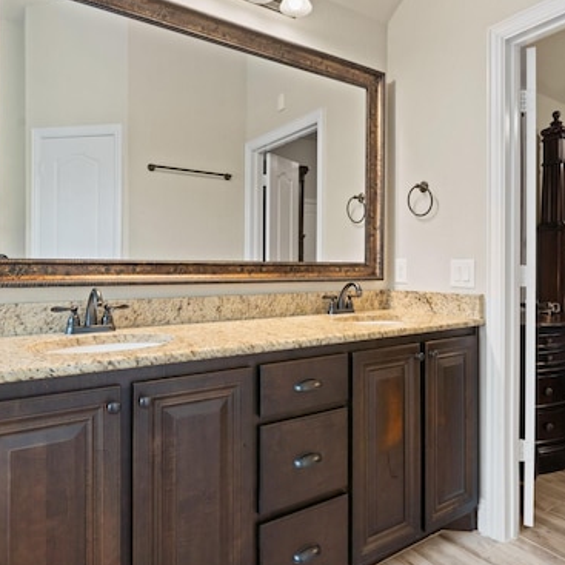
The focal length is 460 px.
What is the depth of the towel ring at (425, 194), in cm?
228.3
